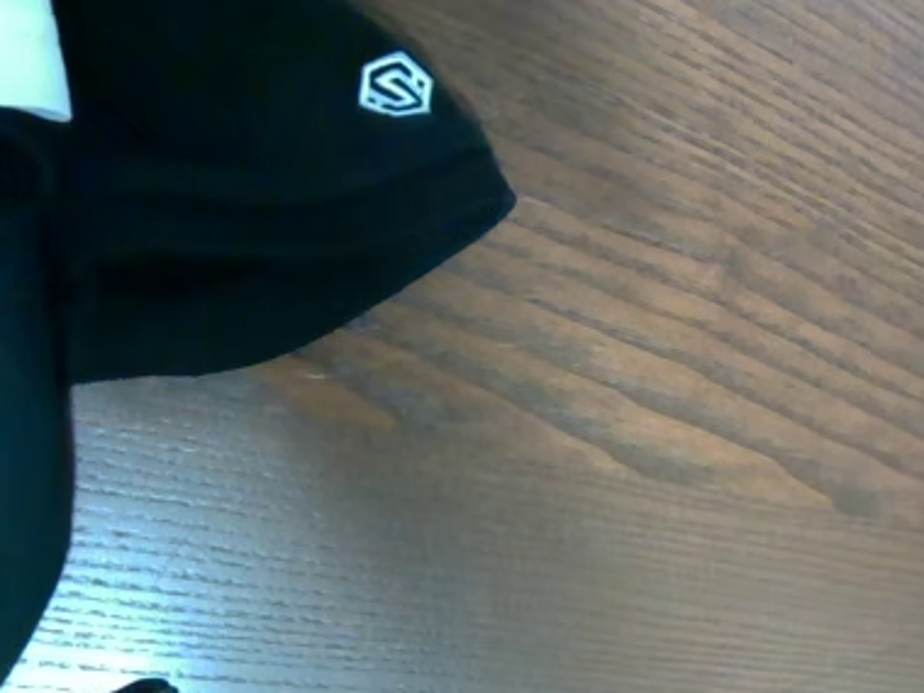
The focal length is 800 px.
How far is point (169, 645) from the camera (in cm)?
19.8
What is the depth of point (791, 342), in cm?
26.7
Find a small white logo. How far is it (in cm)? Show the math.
Position in the image: (398, 84)
Edges: (362, 84), (432, 84)
Size in pixels = 432 − 362 = 70 px
Actual size ≈ 1.7 cm
Distance = focal length × actual size ÷ size in pixels = 800 × 1.7 ÷ 70 = 19.4 cm
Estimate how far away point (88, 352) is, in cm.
17.7
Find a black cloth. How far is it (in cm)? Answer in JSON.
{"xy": [149, 240], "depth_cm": 16.8}
